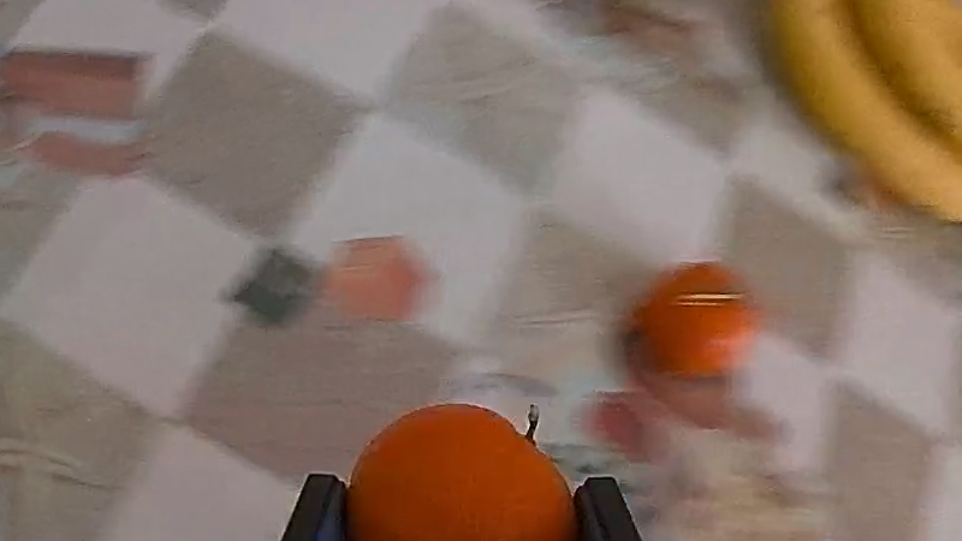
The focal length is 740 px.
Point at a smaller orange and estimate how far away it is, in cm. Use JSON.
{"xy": [695, 325], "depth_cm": 22.1}
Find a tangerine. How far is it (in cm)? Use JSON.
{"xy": [462, 519], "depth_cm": 10.8}
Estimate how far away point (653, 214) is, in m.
0.263
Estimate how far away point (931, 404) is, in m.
0.266
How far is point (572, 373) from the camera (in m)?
0.233
